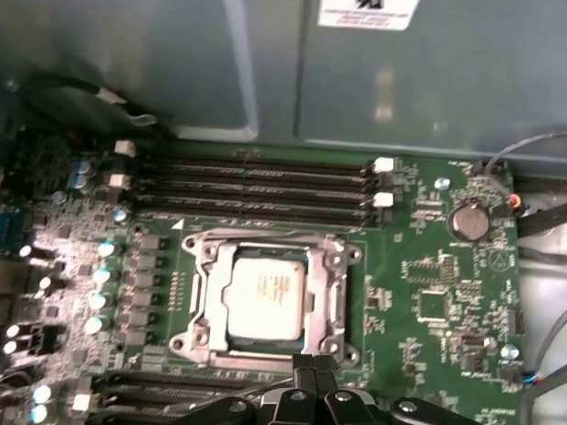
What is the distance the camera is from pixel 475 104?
0.168m

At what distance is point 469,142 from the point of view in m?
0.204

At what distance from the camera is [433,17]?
0.389 ft

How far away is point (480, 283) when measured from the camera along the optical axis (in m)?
0.206

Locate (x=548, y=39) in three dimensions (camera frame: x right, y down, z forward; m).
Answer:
(0.092, -0.060, 0.125)

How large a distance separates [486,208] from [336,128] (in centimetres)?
10.3

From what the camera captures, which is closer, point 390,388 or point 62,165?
point 390,388

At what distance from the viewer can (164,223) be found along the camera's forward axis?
0.213 meters

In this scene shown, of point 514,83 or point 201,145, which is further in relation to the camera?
point 201,145

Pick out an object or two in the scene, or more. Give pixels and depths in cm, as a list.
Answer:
- coin battery [468, 219]: 20.8 cm
- cpu cover [329, 294]: 19.7 cm

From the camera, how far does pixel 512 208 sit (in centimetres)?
19.8

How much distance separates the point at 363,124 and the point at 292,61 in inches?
2.51

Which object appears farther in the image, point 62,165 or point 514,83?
point 62,165

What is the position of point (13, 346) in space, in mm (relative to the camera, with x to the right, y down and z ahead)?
(-139, 69, 186)

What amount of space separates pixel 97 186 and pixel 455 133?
208 millimetres

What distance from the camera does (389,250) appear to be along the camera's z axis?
0.209 meters

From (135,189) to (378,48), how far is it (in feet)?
0.492

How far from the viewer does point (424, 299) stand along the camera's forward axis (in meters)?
0.203
